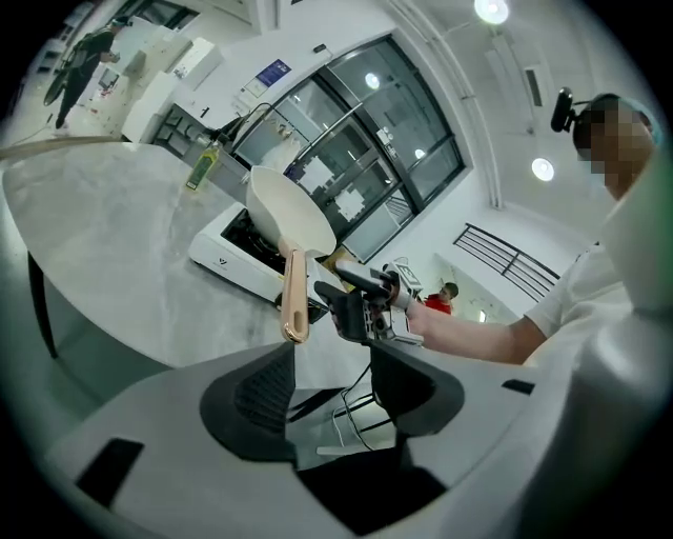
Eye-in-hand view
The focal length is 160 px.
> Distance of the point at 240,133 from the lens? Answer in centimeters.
Roughly 170.5 cm from the viewpoint.
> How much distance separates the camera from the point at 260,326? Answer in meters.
The depth is 0.280 m.
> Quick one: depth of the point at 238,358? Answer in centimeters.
The depth is 6.1 cm.
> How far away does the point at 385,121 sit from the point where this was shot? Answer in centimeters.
The camera is 234.5 cm from the point at 385,121.
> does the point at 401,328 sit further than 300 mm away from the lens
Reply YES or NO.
NO
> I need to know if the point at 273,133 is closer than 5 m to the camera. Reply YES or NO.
YES
